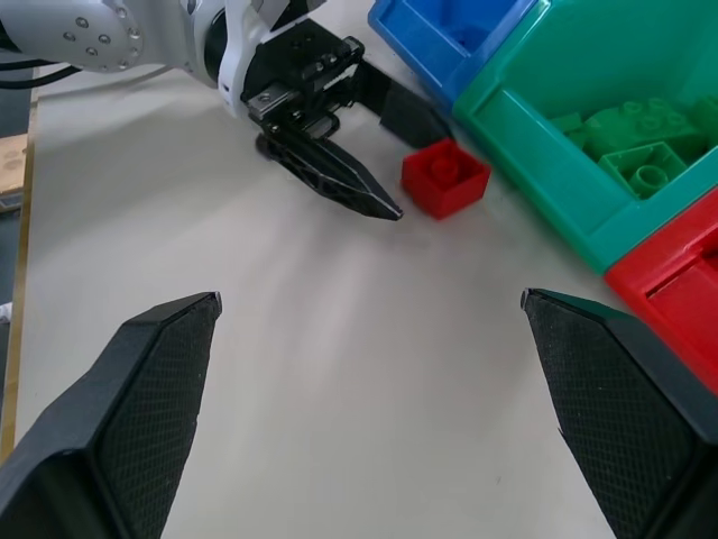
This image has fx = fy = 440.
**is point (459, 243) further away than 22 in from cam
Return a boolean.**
false

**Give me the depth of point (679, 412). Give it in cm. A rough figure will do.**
approximately 6 cm

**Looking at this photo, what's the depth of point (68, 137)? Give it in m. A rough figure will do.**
approximately 0.28 m

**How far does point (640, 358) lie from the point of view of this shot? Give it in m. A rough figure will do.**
approximately 0.07 m

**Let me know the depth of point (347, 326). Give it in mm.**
approximately 201 mm

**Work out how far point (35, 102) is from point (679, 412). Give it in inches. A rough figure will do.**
approximately 15 in

